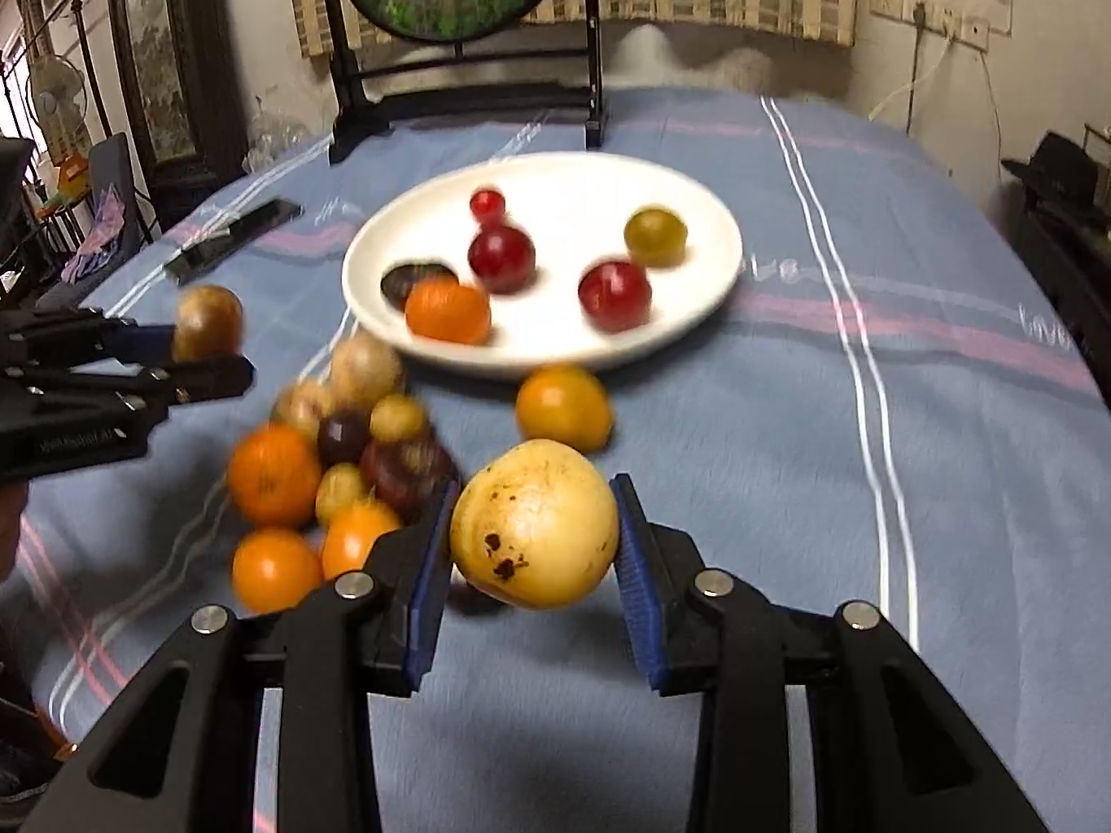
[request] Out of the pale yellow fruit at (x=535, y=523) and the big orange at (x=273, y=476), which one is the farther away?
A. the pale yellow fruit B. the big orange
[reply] B
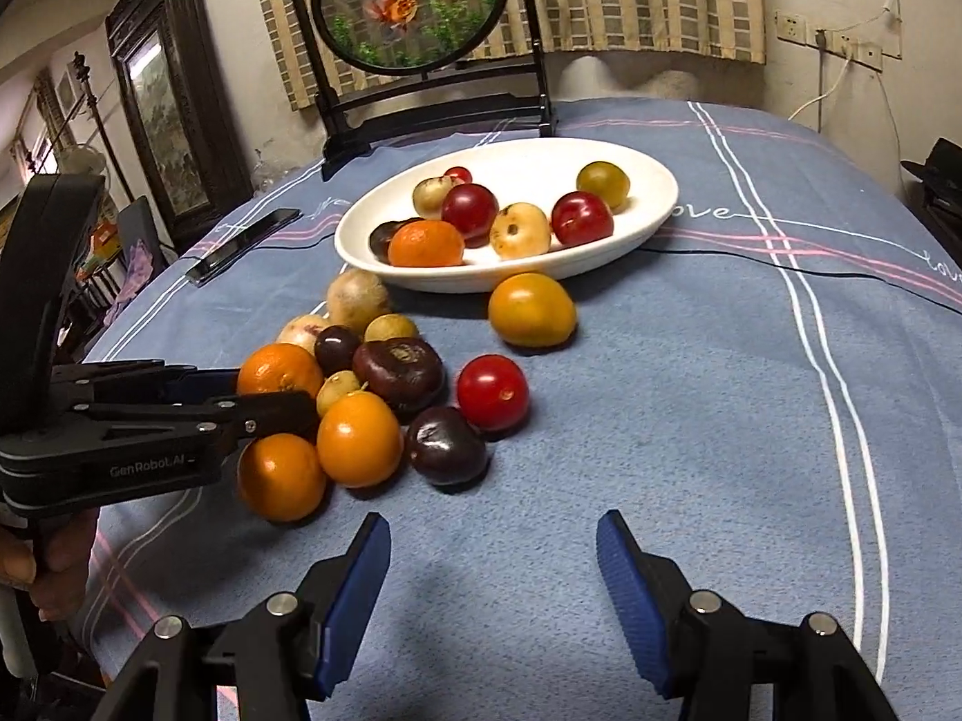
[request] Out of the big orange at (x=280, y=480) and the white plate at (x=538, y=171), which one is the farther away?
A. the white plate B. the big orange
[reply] A
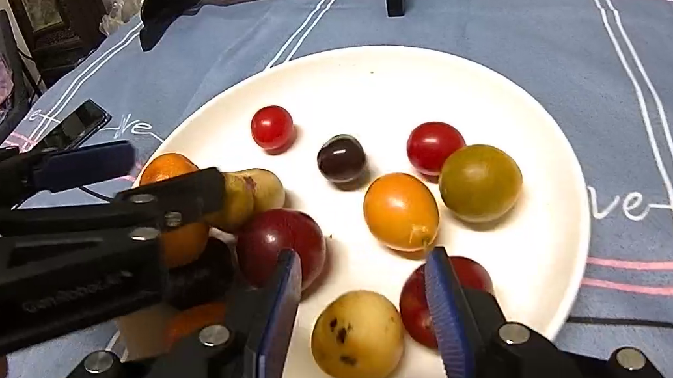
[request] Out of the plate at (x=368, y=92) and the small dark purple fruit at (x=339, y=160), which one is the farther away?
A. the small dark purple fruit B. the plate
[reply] B
